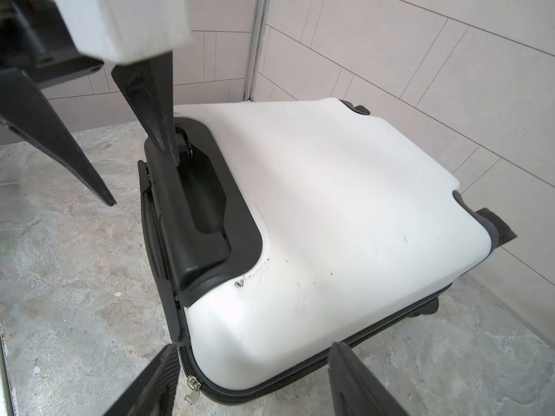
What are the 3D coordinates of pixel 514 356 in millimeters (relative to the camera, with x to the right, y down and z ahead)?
(400, 236, 427)

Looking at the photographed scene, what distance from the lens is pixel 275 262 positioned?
0.168 m

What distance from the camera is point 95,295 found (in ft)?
1.022

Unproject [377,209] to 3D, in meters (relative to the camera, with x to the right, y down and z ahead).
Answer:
(0.094, 0.002, 0.233)

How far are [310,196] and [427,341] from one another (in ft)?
1.165

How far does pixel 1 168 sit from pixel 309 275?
618 mm

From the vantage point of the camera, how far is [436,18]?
46.1cm

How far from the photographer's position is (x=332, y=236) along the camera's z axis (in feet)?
0.643

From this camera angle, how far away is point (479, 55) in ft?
1.444

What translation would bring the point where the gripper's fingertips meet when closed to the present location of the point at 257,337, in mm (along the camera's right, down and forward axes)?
(-5, 25, 56)

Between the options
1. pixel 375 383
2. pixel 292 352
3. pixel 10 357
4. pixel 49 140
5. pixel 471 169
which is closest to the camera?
pixel 375 383

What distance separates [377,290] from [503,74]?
46.1 cm

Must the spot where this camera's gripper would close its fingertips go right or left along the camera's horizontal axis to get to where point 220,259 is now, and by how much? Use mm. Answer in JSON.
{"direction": "left", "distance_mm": 34}

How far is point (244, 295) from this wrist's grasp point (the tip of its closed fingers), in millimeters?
62

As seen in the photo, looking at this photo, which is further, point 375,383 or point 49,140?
point 49,140

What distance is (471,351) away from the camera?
41.1 centimetres

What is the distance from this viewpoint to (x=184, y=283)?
161 mm

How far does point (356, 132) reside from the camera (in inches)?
13.07

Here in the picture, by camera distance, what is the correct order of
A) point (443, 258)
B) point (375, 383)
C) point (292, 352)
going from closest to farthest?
point (375, 383) → point (292, 352) → point (443, 258)

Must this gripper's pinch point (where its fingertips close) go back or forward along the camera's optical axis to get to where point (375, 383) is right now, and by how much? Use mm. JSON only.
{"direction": "back", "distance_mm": 22}

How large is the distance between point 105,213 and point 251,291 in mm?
393

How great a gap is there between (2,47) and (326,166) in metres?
0.243

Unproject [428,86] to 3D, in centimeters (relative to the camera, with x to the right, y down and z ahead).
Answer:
(29.5, -22.3, 50.1)

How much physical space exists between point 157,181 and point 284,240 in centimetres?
12.9

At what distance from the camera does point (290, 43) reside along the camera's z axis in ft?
2.240

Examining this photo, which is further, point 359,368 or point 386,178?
point 386,178

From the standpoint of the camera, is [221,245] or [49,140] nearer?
[49,140]
